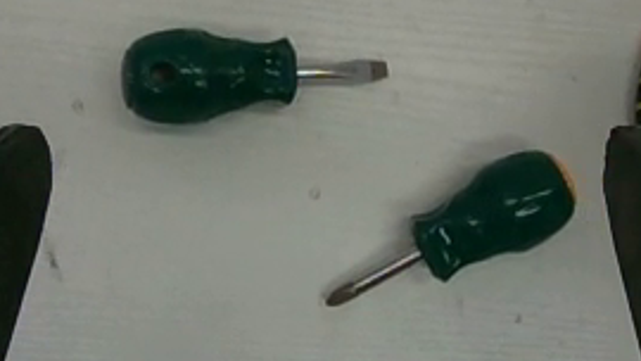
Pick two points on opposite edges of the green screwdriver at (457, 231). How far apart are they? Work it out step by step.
Physical size ≈ 9.7 cm
Endpoints: (326, 297), (568, 176)
Size in pixels = √((568 - 326)² + (297 - 176)²) = 271 px
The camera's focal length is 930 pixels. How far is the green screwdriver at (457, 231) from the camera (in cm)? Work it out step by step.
Depth = focal length · physical size / size in pixels = 930 · 9.7 / 271 = 33.3 cm
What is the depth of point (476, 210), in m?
0.324
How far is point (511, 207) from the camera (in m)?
0.323
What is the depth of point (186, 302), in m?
0.329
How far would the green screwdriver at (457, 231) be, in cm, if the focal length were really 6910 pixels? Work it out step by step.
Depth = focal length · physical size / size in pixels = 6910 · 9.7 / 271 = 247.3 cm
